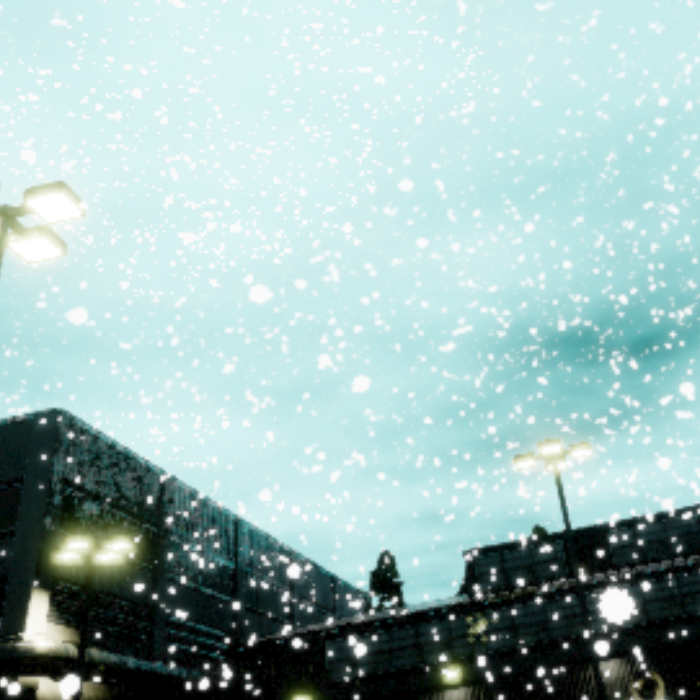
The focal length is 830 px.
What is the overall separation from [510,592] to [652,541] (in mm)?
7106

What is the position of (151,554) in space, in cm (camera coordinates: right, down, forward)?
(-794, 821, 3813)

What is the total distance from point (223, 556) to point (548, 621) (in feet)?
58.1

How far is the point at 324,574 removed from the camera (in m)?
58.9

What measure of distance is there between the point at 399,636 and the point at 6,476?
631 inches

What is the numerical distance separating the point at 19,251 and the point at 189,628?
2886cm

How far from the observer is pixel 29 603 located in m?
29.8

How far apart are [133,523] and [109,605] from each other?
3626 millimetres

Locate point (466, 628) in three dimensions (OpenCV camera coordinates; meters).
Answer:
(4.93, 10.81, 34.49)

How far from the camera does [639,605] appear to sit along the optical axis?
32.7 m

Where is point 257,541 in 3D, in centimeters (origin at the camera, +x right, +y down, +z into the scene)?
(-462, 1011, 4895)

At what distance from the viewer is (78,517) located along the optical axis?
110 feet

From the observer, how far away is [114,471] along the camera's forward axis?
119ft

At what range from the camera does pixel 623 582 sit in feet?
108

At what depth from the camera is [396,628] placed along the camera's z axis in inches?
1390

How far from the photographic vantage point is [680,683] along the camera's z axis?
1224 inches

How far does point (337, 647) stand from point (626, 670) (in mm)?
11464

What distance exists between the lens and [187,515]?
40.2m
